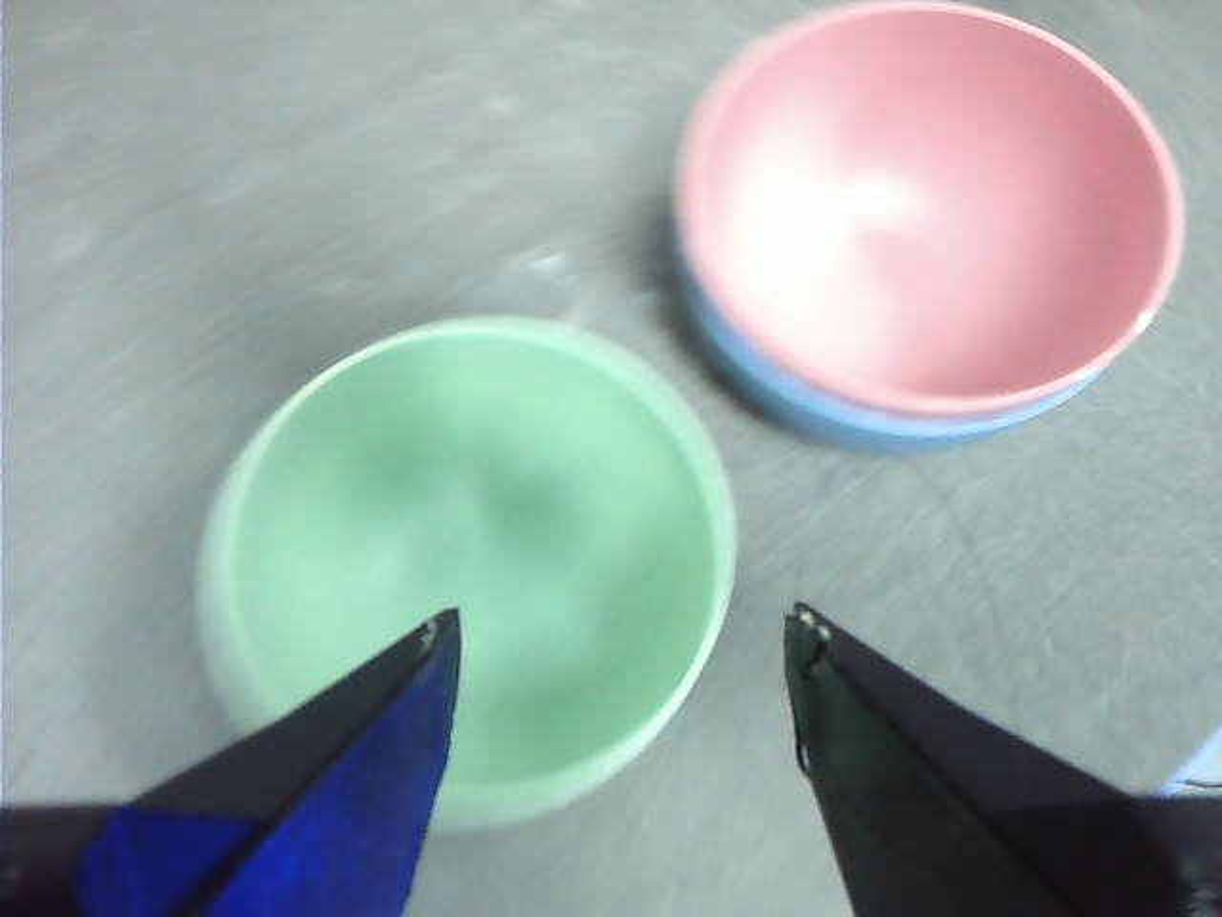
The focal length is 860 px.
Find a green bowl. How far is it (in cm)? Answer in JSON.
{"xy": [503, 469], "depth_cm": 32.9}
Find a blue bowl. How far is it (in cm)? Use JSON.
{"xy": [821, 415], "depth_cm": 29.6}
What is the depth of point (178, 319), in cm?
37.9
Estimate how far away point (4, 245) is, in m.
0.397
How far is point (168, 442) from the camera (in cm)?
35.7
